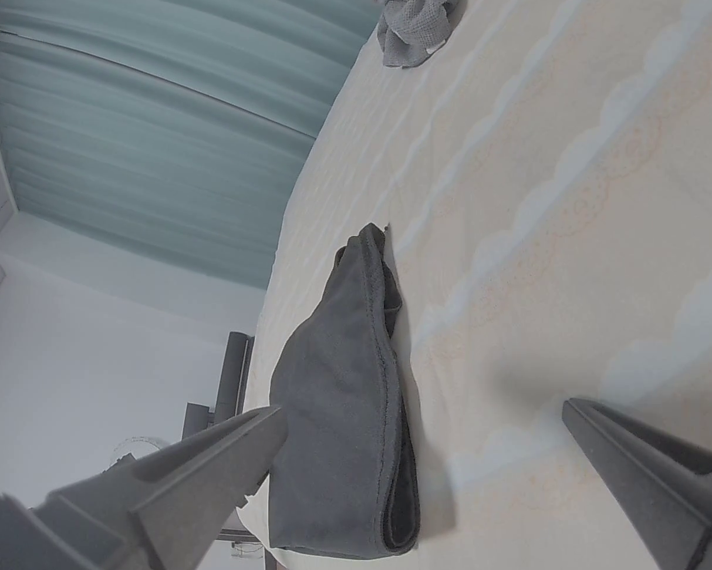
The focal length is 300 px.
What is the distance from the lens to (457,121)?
0.182 meters

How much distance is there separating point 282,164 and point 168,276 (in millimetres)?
1525

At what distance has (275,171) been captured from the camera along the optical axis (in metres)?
1.751

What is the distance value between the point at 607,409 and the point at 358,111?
0.591 metres

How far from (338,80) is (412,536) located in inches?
64.13

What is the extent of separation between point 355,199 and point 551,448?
32.6 centimetres

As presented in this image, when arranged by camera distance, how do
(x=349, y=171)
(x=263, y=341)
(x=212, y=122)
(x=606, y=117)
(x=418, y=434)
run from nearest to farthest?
(x=606, y=117) → (x=418, y=434) → (x=349, y=171) → (x=263, y=341) → (x=212, y=122)

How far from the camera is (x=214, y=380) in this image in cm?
256.8

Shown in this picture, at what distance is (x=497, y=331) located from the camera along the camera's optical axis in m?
0.115

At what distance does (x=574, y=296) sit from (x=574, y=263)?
0.039ft

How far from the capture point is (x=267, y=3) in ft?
3.338

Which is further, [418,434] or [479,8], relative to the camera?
[479,8]

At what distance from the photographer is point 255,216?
205.4 cm

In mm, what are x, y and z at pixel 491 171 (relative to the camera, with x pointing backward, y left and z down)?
(-140, -69, -59)

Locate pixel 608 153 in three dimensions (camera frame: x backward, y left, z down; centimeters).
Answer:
(-7.8, -8.8, -4.6)

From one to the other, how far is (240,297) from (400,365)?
268.9 centimetres

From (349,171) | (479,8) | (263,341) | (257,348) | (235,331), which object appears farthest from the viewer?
(235,331)

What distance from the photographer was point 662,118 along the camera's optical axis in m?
0.058

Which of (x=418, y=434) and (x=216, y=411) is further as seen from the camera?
(x=216, y=411)

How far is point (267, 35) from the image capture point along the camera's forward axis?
3.724ft

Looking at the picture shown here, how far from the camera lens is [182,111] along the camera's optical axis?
1.433 meters

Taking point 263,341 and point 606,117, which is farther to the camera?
point 263,341

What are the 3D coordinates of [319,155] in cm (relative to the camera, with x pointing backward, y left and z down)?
(-91.5, 12.6, -40.2)
